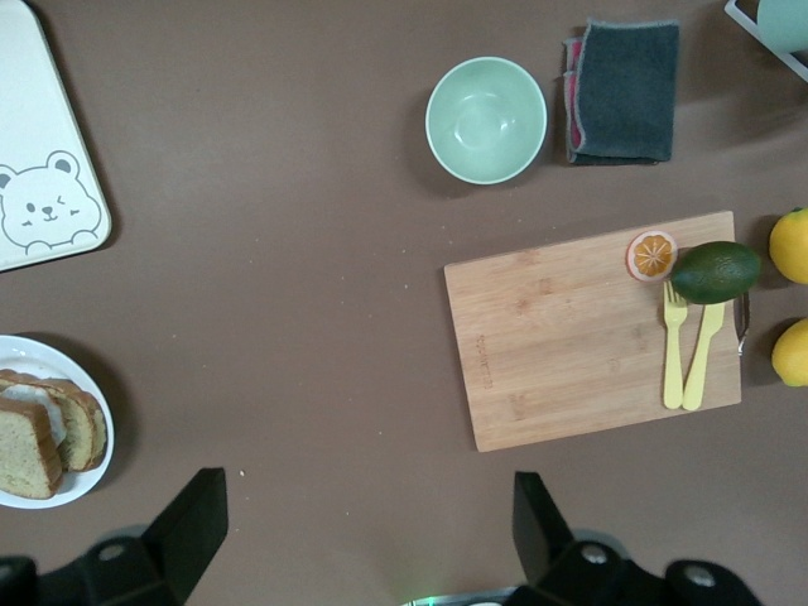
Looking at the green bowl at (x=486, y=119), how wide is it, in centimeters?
12.0 cm
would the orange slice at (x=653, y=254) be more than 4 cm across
yes
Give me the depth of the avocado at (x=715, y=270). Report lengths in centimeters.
49.6 cm
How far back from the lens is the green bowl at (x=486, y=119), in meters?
0.515 m
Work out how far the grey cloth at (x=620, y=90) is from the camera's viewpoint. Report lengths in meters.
0.506 m
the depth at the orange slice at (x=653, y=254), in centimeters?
54.5 cm
